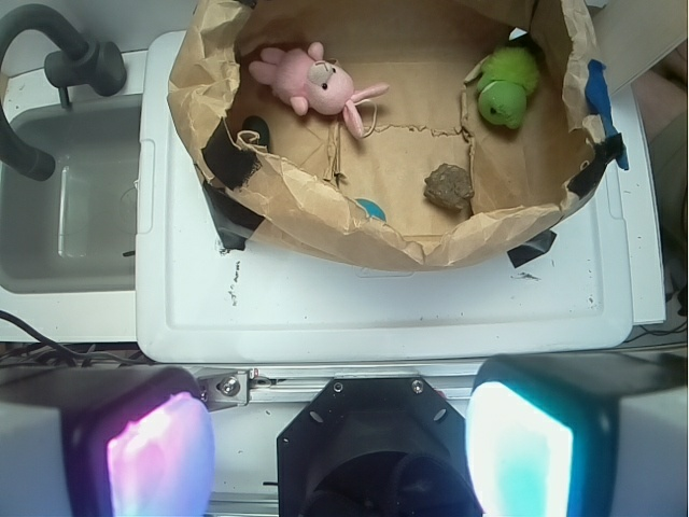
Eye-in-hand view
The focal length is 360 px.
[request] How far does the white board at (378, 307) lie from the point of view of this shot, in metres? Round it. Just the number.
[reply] 0.28
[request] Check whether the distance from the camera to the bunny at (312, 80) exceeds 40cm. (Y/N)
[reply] N
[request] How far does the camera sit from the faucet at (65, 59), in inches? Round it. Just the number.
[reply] 12
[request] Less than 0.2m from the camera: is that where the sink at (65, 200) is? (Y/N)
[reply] N
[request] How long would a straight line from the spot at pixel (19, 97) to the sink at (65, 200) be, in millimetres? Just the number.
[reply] 117
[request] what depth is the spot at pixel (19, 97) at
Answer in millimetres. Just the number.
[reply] 335
